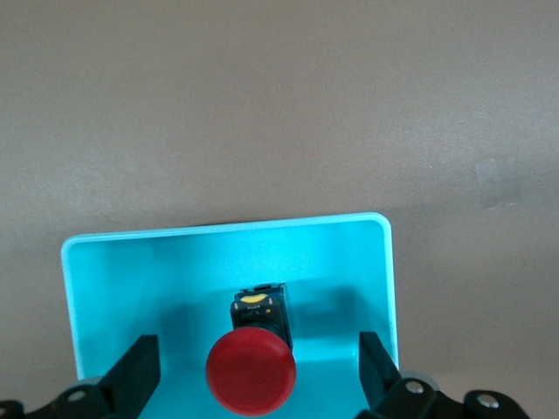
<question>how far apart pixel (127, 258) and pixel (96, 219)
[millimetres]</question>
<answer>47 mm</answer>
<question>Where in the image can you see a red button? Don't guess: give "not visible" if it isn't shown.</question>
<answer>(251, 373)</answer>
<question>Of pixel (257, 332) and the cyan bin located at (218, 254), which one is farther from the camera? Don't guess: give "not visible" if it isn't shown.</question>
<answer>the cyan bin located at (218, 254)</answer>
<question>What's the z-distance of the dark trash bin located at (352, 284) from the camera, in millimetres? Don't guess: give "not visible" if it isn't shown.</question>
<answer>not visible</answer>
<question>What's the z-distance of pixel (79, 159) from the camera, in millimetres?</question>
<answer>215 mm</answer>
